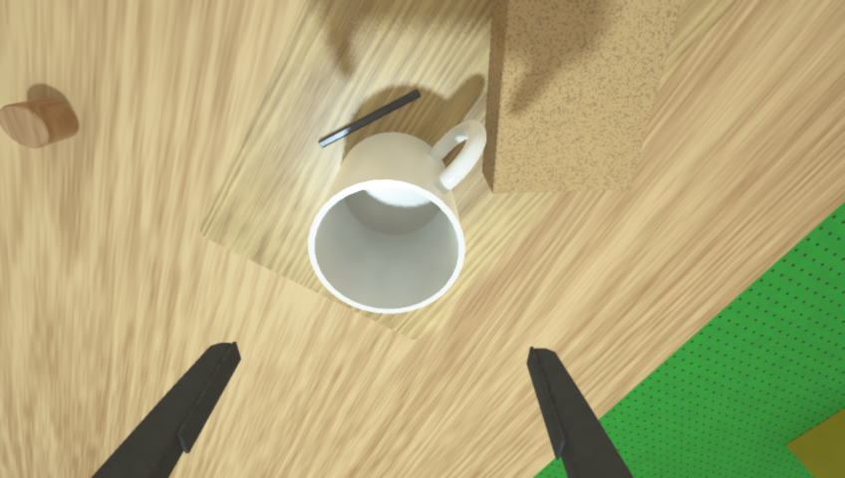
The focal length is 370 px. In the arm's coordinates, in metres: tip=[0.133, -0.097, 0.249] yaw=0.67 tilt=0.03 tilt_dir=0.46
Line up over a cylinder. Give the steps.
Cylinder: pixel (38, 121)
Spot straight below the gripper: (399, 165)
Offset right in the image ~ -0.214 m
Offset up in the image ~ 0.032 m
Image right, in the arm's axes = (cos(yaw), sin(yaw)) = (cos(0.67), sin(0.67)) = (0.784, 0.621)
Image up, in the arm's axes = (-sin(yaw), cos(yaw)) = (-0.621, 0.784)
Move = offset right * image right + offset up * image up = -0.214 * (0.784, 0.621) + 0.032 * (-0.621, 0.784) = (-0.188, -0.108) m
Goal = tip + move = (0.133, -0.097) + (-0.188, -0.108) = (-0.055, -0.205) m
Length of the move = sqrt((-0.188)**2 + (-0.108)**2) = 0.217 m
Lined up already (within 0.02 m)? 0.217 >= 0.02, so no
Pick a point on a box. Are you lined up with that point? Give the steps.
Box: pixel (572, 91)
Spot straight below the gripper: (399, 165)
Offset right in the image ~ 0.097 m
Offset up in the image ~ 0.057 m
Image right, in the arm's axes = (cos(yaw), sin(yaw)) = (cos(0.67), sin(0.67)) = (0.784, 0.621)
Image up, in the arm's axes = (-sin(yaw), cos(yaw)) = (-0.621, 0.784)
Move = offset right * image right + offset up * image up = 0.097 * (0.784, 0.621) + 0.057 * (-0.621, 0.784) = (0.041, 0.105) m
Goal = tip + move = (0.133, -0.097) + (0.041, 0.105) = (0.174, 0.008) m
Length of the move = sqrt(0.041**2 + 0.105**2) = 0.113 m
Lined up (within 0.02 m)? 0.113 >= 0.02, so no
